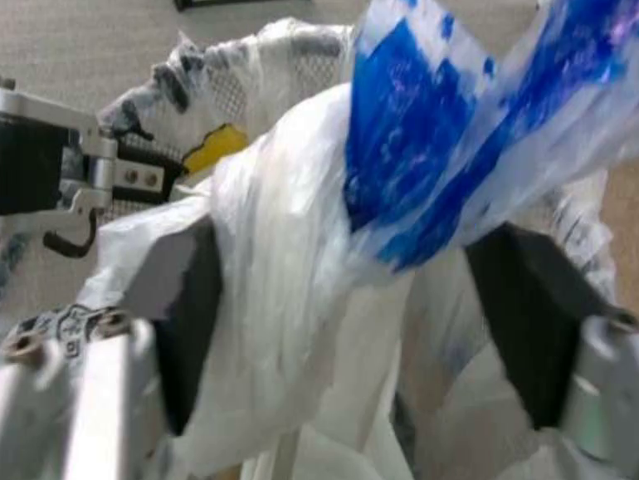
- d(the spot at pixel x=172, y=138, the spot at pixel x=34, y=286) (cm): 8
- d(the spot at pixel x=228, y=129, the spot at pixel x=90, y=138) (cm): 7
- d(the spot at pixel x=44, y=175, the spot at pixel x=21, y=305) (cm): 5
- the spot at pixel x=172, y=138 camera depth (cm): 22
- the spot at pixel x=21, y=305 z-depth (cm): 17
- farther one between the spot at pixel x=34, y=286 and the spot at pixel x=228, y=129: spot at pixel x=228, y=129
